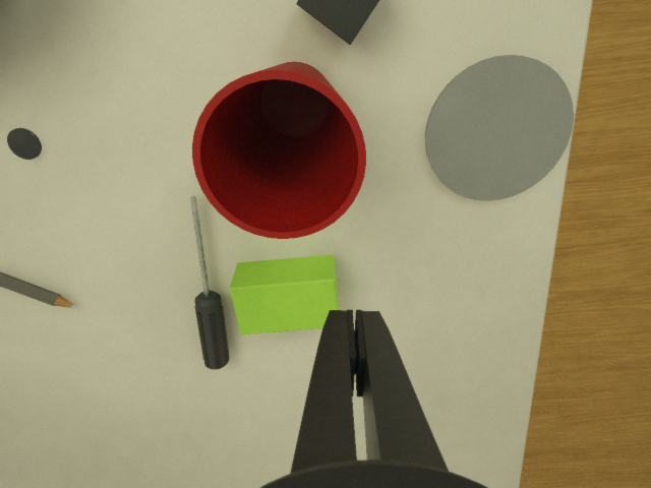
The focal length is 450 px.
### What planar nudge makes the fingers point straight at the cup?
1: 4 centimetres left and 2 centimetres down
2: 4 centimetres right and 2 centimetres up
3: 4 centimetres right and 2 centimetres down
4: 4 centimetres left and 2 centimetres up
4

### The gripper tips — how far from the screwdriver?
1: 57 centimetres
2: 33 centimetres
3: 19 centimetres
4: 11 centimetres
3

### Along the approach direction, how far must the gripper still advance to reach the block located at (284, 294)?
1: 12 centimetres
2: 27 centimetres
1

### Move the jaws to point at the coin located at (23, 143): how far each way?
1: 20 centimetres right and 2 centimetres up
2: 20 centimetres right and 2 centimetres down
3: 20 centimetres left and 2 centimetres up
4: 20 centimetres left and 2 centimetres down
3

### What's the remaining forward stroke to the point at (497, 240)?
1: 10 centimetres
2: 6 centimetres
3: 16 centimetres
3

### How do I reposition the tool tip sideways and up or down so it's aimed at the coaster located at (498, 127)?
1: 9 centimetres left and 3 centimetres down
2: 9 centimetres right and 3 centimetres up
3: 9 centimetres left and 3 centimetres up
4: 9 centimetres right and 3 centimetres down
2

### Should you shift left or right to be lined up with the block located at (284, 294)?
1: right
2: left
2

